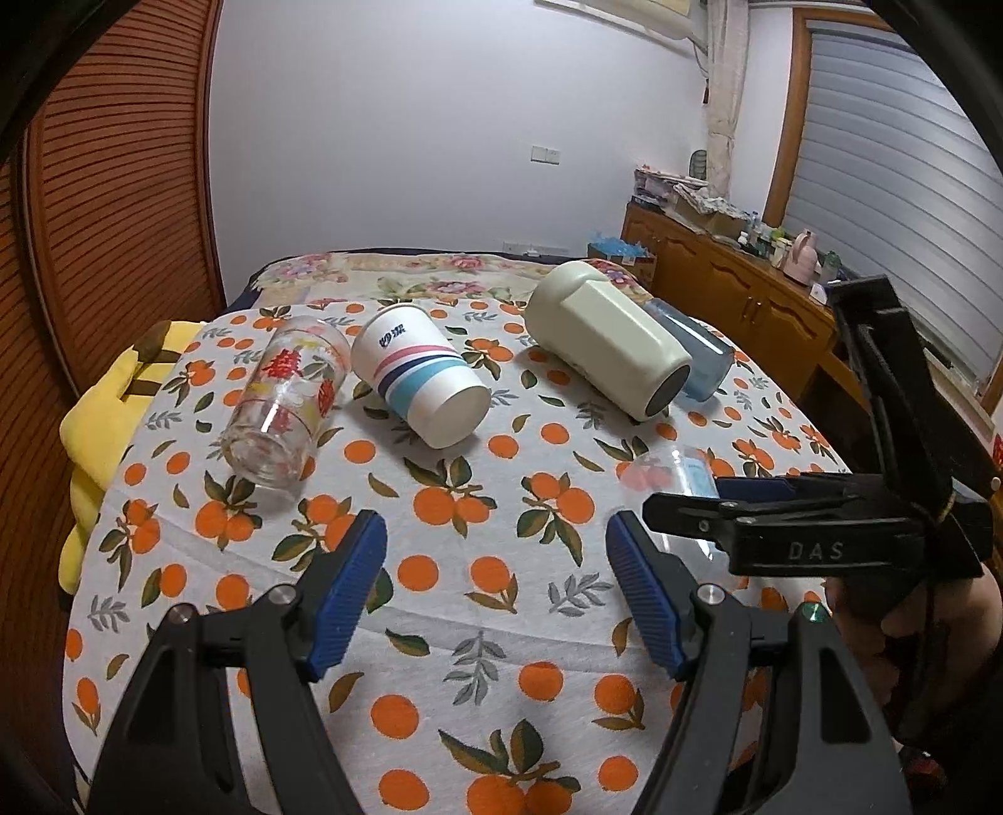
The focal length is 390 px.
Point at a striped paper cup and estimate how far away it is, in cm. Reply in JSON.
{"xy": [402, 355], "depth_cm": 23.1}
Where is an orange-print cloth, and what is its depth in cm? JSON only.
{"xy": [496, 680], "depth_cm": 14.4}
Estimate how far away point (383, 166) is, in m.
1.638
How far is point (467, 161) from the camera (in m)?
1.729
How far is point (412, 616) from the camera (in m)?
0.163
